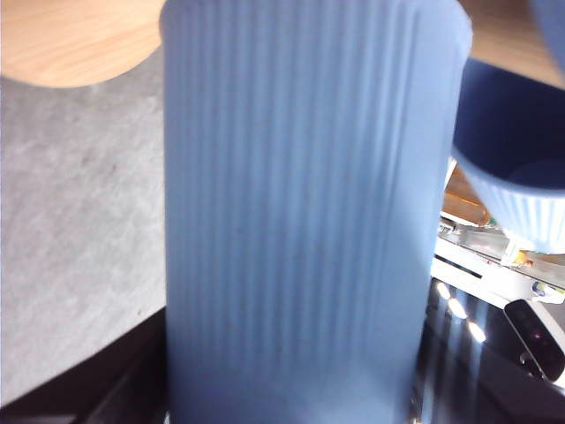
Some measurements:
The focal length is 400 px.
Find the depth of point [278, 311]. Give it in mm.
roughly 76 millimetres
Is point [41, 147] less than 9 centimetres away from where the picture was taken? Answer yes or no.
no
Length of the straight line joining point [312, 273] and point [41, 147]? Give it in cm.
roughly 17.8 centimetres
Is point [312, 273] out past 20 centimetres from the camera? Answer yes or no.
no
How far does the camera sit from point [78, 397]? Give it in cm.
roughly 7.4 centimetres
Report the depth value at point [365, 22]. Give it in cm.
roughly 6.5 centimetres
